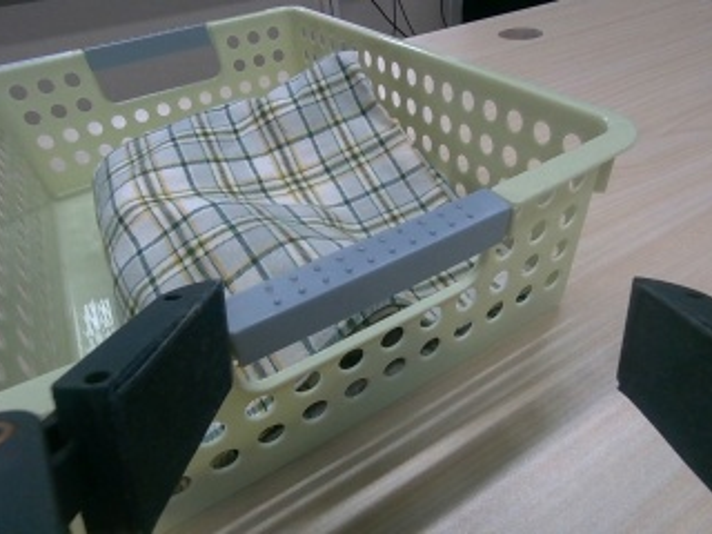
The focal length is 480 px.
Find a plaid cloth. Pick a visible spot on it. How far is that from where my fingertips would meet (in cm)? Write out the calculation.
Where the fingertips would meet: at (428, 299), depth ≈ 11.4 cm
Plaid cloth: at (274, 179), depth ≈ 24.0 cm
Ahead = object depth - fingertip depth = 24.0 - 11.4 = 12.6 cm
Right of the fingertips ≈ -6.5 cm
Down from the fingertips ≈ -5.1 cm
Distance = √(ahead² + right² + down²) = √(12.6² + (-6.5)² + (-5.1)²) = 15.1 cm
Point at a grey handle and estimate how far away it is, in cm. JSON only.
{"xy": [277, 312], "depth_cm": 10.3}
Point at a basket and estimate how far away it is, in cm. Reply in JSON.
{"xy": [18, 312], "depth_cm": 17.4}
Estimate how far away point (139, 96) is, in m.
0.33
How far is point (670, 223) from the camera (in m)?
0.25
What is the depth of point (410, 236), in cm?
11.9
